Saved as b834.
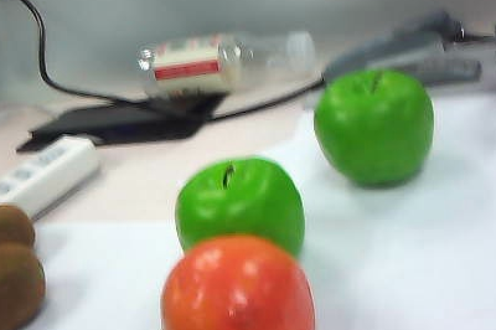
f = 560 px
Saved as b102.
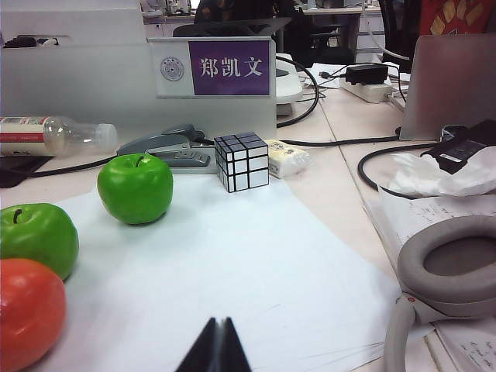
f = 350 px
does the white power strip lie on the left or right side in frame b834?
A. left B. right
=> A
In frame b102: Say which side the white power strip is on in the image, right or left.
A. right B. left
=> A
